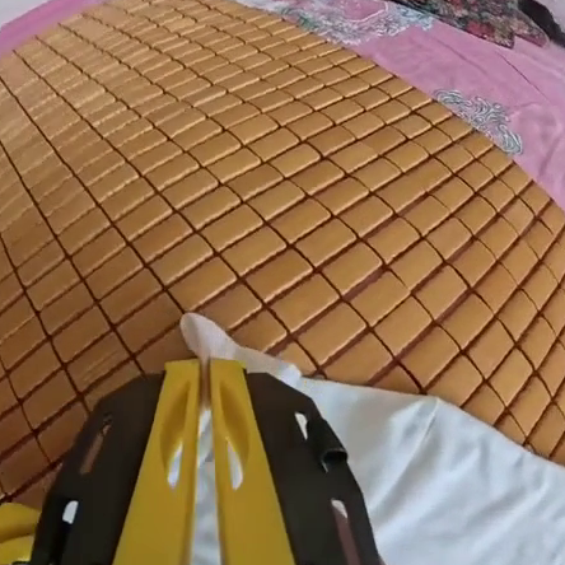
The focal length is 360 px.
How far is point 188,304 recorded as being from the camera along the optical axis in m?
0.187

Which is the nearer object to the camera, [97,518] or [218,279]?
[97,518]

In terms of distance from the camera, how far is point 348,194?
0.234 m

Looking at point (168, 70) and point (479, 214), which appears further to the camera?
point (168, 70)

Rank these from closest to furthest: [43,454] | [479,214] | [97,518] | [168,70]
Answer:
1. [97,518]
2. [43,454]
3. [479,214]
4. [168,70]

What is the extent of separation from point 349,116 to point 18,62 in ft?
1.364

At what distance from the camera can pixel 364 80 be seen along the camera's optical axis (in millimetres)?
312

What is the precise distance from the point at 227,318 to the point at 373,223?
0.360 feet

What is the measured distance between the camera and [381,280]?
0.668ft

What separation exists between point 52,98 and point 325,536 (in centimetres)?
40.5

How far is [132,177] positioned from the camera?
0.762 feet

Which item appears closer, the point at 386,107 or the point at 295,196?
the point at 295,196

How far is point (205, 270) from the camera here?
19.8 cm

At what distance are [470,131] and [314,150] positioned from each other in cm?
15.5

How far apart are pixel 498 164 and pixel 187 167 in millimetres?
247

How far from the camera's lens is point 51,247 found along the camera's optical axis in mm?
202

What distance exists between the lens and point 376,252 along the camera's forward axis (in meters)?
0.213

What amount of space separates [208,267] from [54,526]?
16.0 cm

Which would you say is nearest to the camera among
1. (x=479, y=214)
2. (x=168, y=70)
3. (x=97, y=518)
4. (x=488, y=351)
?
(x=97, y=518)

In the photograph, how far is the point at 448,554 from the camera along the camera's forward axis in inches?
5.25

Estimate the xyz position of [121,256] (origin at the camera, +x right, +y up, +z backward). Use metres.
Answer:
(-0.095, 0.018, -0.200)

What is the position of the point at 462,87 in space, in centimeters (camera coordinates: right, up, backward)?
(19.3, 20.9, -33.6)

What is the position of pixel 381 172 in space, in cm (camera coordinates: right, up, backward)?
(7.0, 7.8, -24.8)
